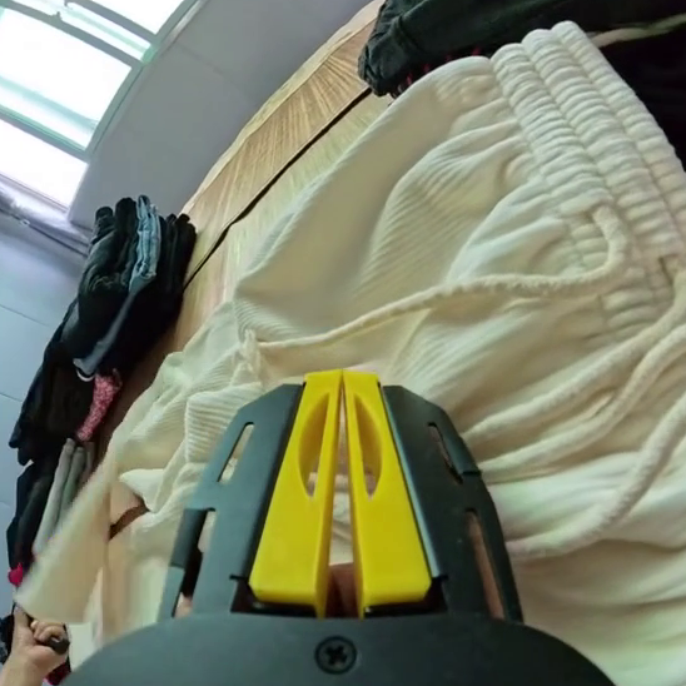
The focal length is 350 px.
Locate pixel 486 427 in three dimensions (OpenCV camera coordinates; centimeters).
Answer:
(5.8, 3.3, 13.2)

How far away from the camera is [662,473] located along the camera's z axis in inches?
3.05

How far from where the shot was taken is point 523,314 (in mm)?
136

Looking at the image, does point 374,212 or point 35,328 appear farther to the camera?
point 35,328

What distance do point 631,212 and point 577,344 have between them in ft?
0.212

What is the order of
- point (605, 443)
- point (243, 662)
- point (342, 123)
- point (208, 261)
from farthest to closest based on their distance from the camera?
point (208, 261), point (342, 123), point (605, 443), point (243, 662)

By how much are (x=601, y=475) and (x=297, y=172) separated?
0.640m

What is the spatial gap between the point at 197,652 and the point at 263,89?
2456 mm

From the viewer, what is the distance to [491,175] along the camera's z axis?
177mm

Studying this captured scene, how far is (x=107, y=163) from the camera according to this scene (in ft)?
6.557

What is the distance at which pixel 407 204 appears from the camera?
8.31 inches

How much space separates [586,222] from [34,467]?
1.538 metres

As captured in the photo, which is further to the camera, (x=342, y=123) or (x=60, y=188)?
(x=60, y=188)

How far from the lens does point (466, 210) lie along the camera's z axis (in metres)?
0.187

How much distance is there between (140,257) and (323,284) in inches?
28.94

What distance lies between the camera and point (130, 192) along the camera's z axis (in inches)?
85.06

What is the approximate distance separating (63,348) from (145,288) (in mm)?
394

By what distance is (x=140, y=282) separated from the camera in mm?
734

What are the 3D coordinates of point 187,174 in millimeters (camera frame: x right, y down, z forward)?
(-1043, -1165, 2161)

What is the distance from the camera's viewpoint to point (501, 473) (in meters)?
0.123

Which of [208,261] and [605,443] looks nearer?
[605,443]

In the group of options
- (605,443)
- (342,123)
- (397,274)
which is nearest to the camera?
(605,443)

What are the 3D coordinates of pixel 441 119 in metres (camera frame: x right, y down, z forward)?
(0.065, -0.154, 0.214)
